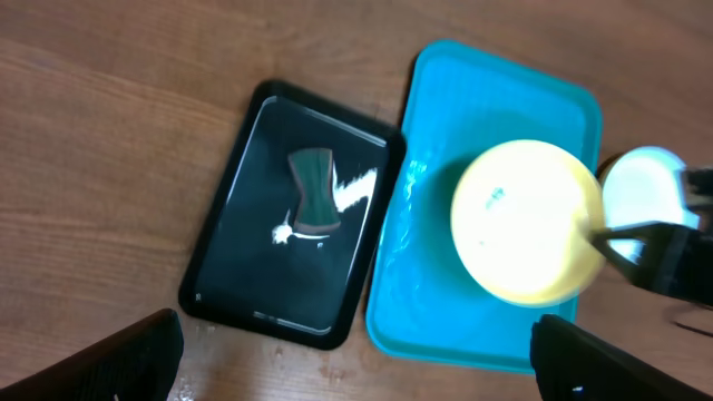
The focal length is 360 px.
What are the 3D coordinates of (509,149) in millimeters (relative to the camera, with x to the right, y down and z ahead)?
(173, -59, 412)

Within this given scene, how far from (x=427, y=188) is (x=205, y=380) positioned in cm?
34.9

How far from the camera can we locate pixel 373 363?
45.1cm

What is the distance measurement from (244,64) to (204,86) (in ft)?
0.177

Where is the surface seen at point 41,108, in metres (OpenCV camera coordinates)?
(-0.334, -0.098, 0.378)

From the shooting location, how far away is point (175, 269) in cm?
40.0

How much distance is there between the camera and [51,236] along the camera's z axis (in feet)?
1.225

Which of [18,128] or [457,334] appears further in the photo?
[457,334]

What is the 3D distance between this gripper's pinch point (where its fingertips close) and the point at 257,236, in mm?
345

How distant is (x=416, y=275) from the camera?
469 millimetres

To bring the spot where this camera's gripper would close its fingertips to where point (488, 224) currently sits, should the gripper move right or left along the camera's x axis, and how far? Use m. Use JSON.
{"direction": "right", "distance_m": 0.153}

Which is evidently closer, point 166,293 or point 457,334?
point 166,293

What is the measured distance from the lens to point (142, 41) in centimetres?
40.5

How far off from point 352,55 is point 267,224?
0.241 meters

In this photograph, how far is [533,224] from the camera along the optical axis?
424mm

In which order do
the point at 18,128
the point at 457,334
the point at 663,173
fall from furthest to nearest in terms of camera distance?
1. the point at 663,173
2. the point at 457,334
3. the point at 18,128

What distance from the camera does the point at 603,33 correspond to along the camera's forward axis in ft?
1.875

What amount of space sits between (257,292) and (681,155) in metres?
0.704

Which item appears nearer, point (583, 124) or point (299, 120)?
point (299, 120)

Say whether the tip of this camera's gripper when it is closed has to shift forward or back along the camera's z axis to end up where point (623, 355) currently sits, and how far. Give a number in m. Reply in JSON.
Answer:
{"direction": "back", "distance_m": 0.025}

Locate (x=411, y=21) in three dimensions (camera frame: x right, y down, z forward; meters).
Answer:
(0.073, -0.244, 0.489)

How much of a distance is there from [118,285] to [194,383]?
13.6cm

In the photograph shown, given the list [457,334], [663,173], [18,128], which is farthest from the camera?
[663,173]

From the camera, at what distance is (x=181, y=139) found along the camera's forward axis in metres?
0.409

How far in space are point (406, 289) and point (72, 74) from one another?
45.3cm

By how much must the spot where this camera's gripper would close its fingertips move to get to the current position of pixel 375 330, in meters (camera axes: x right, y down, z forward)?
(0.023, 0.126, 0.354)

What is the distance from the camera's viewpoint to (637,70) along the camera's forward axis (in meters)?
0.585
